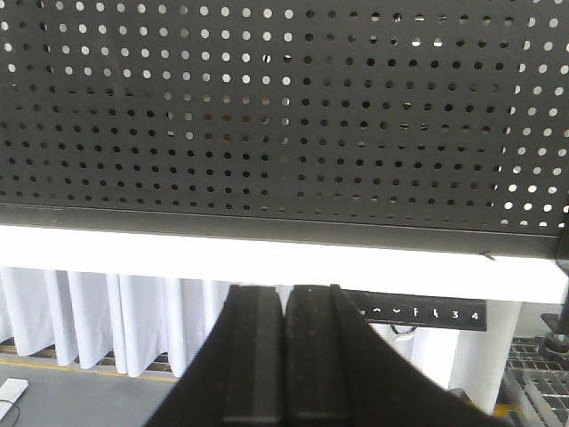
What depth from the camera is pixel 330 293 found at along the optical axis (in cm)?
10.8

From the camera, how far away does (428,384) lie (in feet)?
0.235

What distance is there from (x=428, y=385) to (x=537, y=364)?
4.829 feet

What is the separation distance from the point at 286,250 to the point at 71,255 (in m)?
0.191

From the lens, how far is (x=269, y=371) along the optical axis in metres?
0.077

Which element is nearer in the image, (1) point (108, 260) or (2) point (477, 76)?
(2) point (477, 76)

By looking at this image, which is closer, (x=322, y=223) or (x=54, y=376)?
(x=322, y=223)

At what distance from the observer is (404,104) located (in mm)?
349

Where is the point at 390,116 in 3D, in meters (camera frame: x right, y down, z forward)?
(0.085, -0.067, 0.349)

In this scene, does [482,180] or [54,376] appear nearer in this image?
[482,180]

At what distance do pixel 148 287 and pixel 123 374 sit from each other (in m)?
0.317

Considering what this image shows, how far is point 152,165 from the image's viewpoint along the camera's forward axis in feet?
1.244

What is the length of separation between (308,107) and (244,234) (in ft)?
0.423

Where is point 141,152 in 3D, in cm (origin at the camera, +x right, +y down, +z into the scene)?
(-12.1, -4.1, 37.5)

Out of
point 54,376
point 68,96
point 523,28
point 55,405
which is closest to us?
point 523,28

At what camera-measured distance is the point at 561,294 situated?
0.364 m

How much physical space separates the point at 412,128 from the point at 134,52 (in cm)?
22.6

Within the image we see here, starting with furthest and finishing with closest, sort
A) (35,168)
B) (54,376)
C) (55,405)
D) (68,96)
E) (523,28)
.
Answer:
(54,376), (55,405), (35,168), (68,96), (523,28)

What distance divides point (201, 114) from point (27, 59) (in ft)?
0.468

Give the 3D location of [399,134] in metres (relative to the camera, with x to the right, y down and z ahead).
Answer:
(0.093, -0.053, 0.354)

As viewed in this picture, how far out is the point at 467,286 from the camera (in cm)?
37.1

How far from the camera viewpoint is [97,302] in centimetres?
129.5

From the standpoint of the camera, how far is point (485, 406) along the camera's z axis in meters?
1.170
